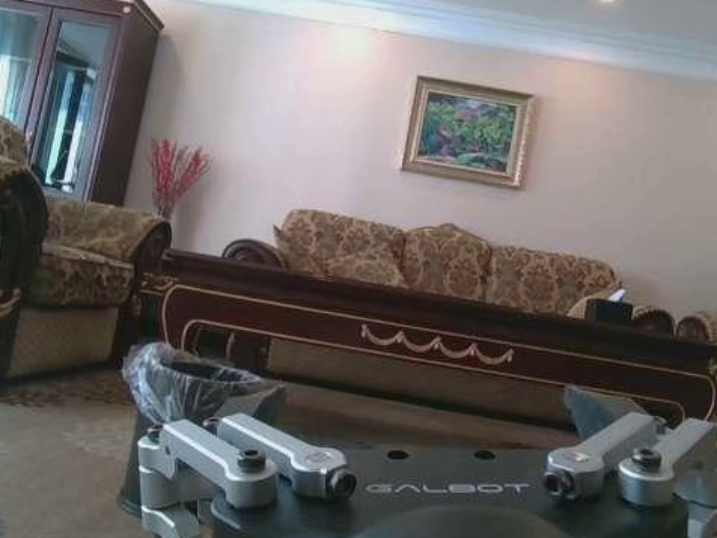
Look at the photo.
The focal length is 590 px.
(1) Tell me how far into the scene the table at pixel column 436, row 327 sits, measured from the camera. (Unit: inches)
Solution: 69.0
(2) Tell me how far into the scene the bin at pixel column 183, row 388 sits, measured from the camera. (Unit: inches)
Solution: 43.3
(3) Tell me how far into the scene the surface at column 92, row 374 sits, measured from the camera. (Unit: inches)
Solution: 91.4
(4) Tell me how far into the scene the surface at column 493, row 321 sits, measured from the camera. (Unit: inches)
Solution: 68.1
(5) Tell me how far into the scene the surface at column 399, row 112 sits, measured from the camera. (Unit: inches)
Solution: 155.4
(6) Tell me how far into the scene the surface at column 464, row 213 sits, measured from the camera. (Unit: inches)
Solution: 152.1
